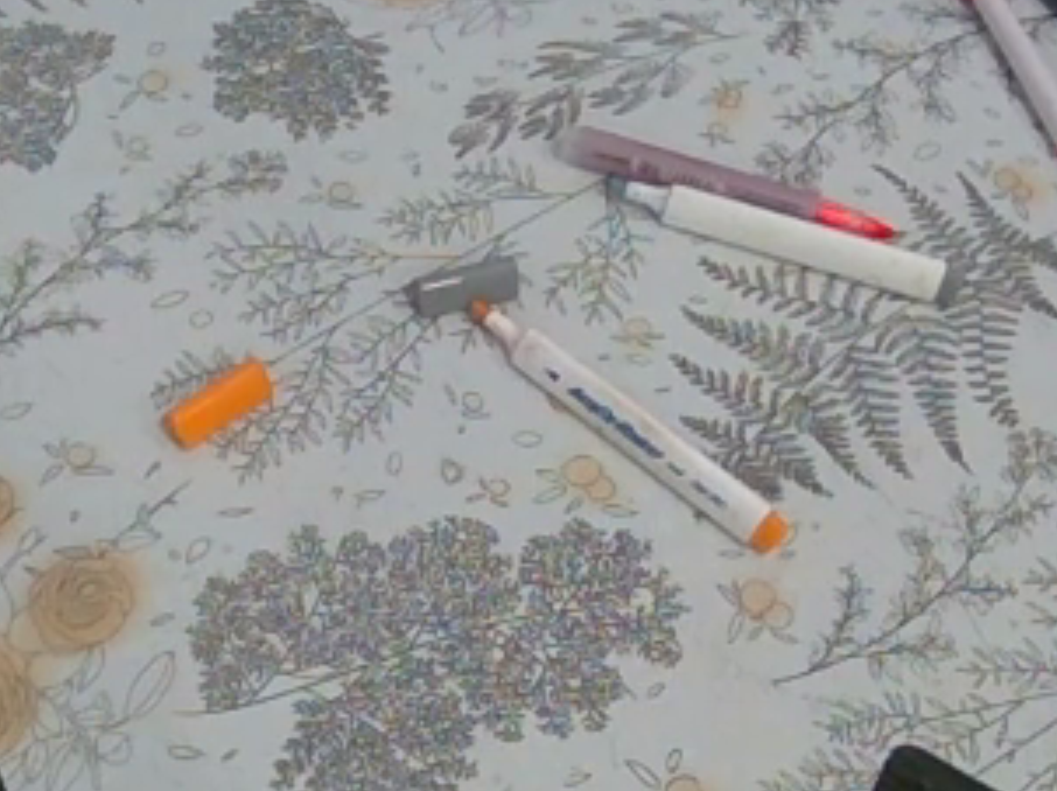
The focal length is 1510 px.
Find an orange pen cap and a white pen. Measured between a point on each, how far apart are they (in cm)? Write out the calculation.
Orange pen cap: pixel (215, 400), depth: about 41.5 cm
White pen: pixel (796, 246), depth: about 45.6 cm
Gap across the image: about 17.7 cm
Depth gap = 45.6 - 41.5 = 4.1 cm
Distance = sqrt(gap across the image^2 + depth gap^2) = sqrt(17.7^2 + 4.1^2) = 18.2 cm
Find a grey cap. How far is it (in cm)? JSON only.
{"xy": [467, 281], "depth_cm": 44.1}
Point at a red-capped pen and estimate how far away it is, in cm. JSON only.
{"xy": [1002, 33], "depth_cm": 50.0}
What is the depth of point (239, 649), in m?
0.394
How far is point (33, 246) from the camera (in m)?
0.442
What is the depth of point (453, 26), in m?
0.492
